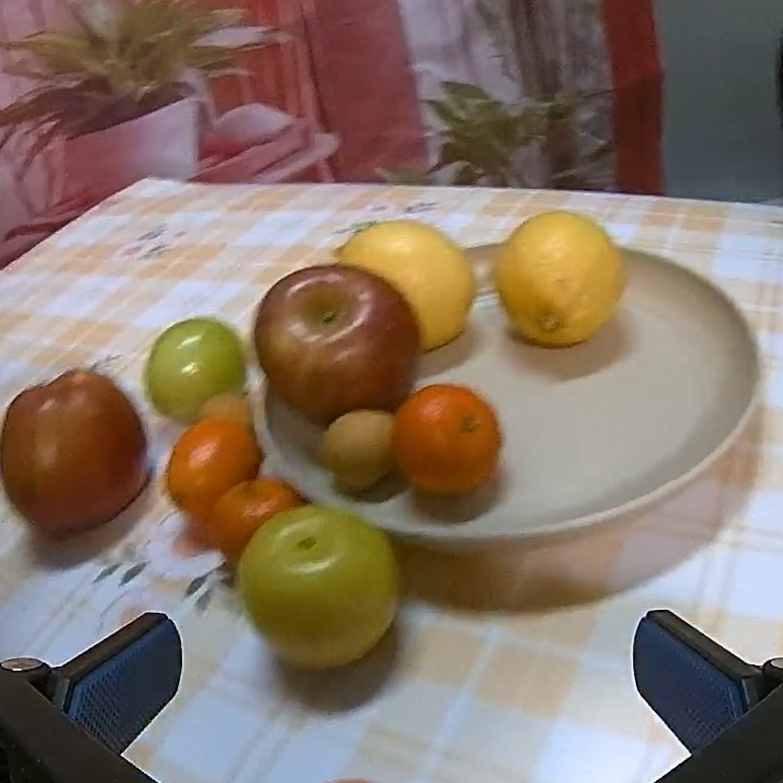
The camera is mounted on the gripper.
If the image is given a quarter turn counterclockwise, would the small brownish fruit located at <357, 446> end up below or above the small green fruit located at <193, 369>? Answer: above
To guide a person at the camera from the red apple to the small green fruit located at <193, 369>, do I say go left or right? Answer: left
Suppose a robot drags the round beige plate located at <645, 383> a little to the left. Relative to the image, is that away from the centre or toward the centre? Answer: toward the centre
